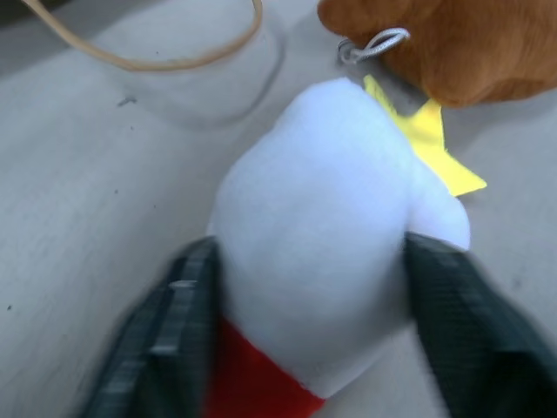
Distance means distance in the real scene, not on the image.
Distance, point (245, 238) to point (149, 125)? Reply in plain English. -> The segment joining point (245, 238) and point (149, 125) has a length of 0.086 m.
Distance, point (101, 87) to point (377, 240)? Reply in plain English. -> The segment joining point (101, 87) and point (377, 240) has a length of 0.141 m.
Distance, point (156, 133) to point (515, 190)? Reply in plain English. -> The segment joining point (156, 133) and point (515, 190) has a length of 0.145 m.
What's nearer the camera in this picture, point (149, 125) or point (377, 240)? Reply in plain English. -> Weighing point (149, 125) against point (377, 240) for camera distance, the nearer is point (377, 240).
